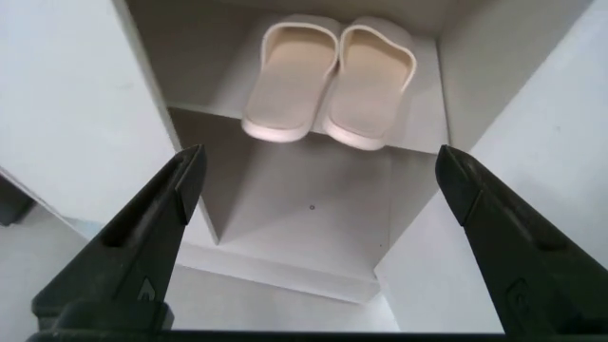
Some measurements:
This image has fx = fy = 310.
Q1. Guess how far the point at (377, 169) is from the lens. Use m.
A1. ~0.593 m

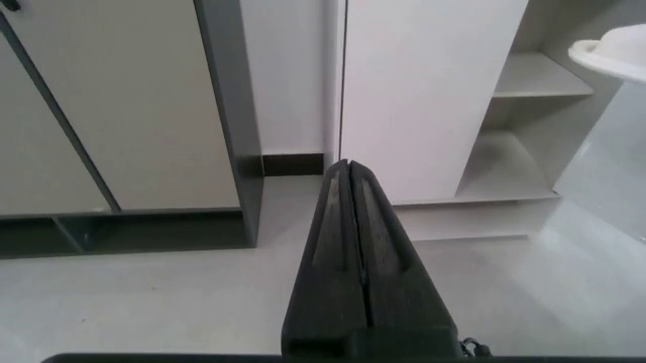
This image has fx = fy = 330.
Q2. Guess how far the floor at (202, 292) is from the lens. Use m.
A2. ~0.674 m

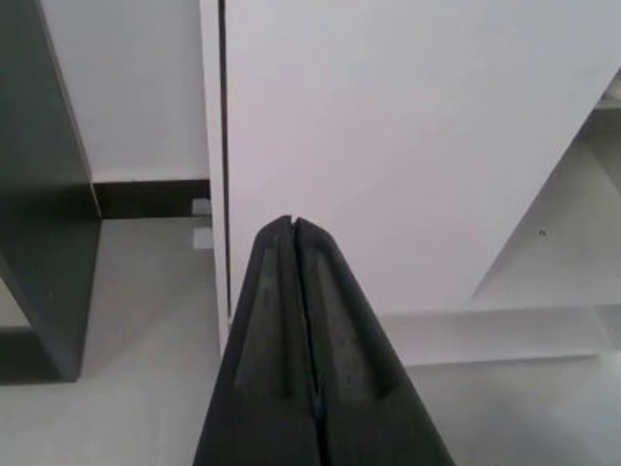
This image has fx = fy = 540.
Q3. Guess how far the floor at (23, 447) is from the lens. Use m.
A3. ~0.547 m

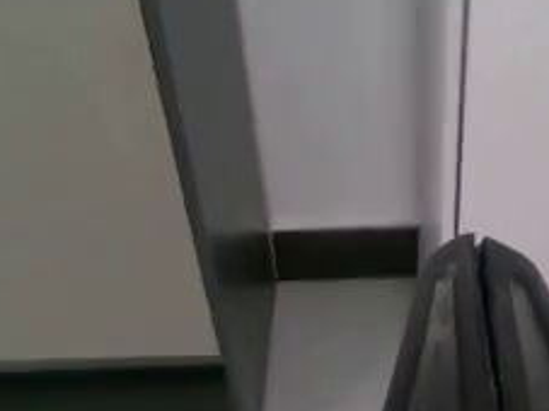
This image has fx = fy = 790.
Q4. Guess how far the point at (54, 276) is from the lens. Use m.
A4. ~0.633 m

